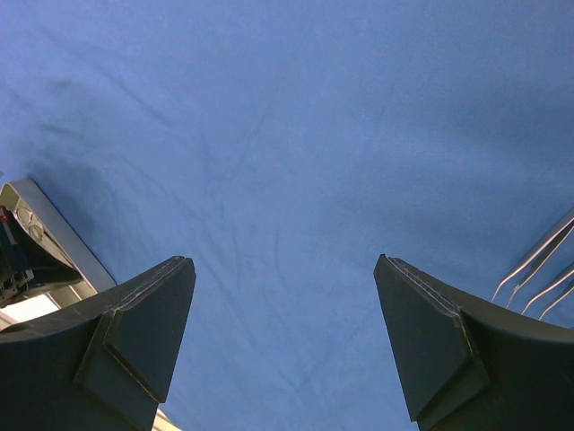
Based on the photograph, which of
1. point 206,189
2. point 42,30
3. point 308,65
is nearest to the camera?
point 308,65

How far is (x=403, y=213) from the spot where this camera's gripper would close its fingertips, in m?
0.164

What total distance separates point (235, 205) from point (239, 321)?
12.9cm

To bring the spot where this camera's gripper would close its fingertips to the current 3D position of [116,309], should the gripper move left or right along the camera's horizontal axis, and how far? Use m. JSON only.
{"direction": "left", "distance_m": 0.038}

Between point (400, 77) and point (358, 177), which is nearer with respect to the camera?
point (400, 77)

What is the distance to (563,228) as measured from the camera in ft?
0.783

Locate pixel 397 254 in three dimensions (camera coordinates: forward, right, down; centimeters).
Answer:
(29.1, 9.3, 3.3)

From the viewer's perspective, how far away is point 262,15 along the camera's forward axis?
0.944ft

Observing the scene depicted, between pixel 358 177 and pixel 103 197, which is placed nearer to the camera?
pixel 358 177

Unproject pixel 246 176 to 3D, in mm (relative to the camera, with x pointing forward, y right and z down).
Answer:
(332, -37, -36)

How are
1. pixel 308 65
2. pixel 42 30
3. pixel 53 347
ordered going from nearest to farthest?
pixel 53 347, pixel 308 65, pixel 42 30

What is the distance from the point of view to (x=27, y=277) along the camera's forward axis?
0.376 metres

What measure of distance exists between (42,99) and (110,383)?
0.459 m

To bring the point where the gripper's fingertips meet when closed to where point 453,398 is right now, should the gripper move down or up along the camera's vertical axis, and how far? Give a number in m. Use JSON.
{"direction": "down", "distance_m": 0.025}

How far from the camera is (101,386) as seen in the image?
77 millimetres

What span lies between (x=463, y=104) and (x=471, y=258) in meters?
0.114

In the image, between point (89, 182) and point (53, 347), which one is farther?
point (89, 182)

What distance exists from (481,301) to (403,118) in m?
0.200

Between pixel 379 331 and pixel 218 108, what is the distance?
0.250 m

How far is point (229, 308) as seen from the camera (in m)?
0.382

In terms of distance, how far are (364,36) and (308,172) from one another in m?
0.113

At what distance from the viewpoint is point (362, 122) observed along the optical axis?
276 mm

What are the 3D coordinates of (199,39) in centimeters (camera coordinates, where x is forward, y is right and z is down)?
(31.6, -7.7, -15.7)

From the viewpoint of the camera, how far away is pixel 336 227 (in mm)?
307

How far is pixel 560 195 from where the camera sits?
235 millimetres

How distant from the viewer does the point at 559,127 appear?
8.92 inches

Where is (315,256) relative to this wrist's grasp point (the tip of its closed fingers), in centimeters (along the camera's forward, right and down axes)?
(17.4, 3.0, 2.0)
